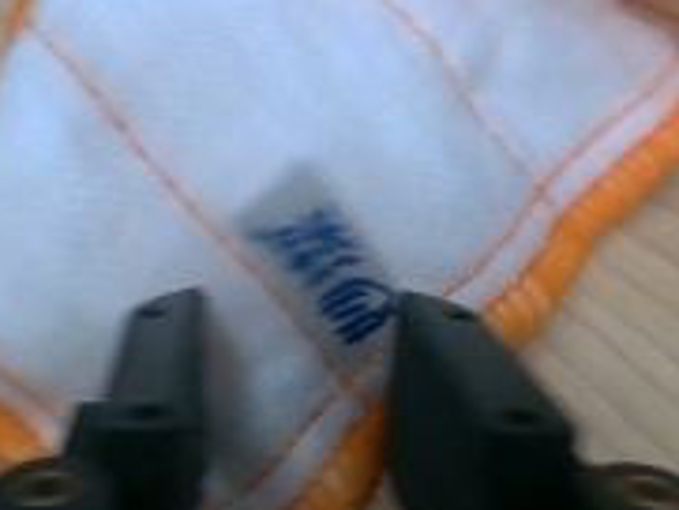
How distant is the surface at 650,106 from the small grey label near 320,271 (cm)? Answer in JSON. Answer: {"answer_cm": 7.2}
How distant is the cloth near 305,159 from the surface at 279,129 (cm)? Answer in JSON. Answer: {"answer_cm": 0.5}
How distant is the surface at 557,470 from the surface at 459,466 (cm)? Answer in JSON. Answer: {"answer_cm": 0.8}
How distant is the surface at 223,99 from the surface at 328,196 (cm)? Answer in JSON. Answer: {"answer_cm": 2.0}
Guess how far the small grey label near 320,271 is from the lens. Report lengths in cm. Answer in JSON. Answer: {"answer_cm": 10.3}
